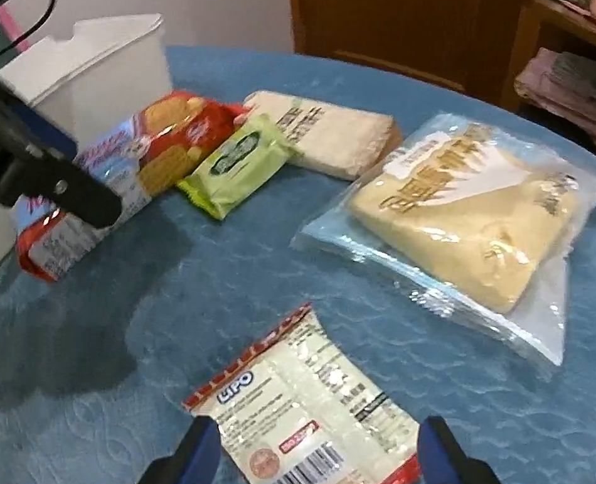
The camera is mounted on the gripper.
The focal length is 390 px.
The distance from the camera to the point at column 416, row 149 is 20.2 cm.
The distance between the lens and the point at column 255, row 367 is 14.5 cm.
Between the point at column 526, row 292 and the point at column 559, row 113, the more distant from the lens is the point at column 559, row 113.
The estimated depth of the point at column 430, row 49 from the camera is 116.7 cm.
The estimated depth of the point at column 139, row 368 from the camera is 16.6 cm.
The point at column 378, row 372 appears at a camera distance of 15.2 cm.
